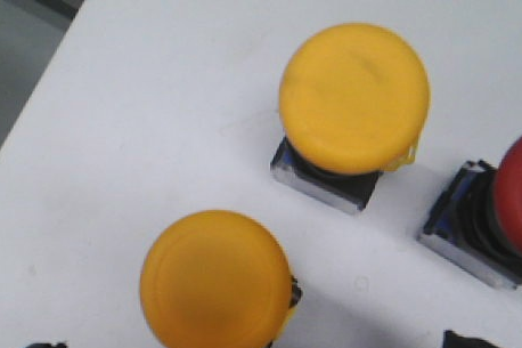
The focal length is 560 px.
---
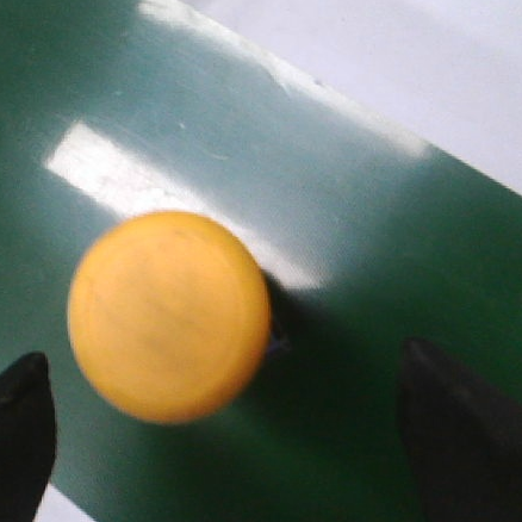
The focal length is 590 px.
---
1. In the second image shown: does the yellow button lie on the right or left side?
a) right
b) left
b)
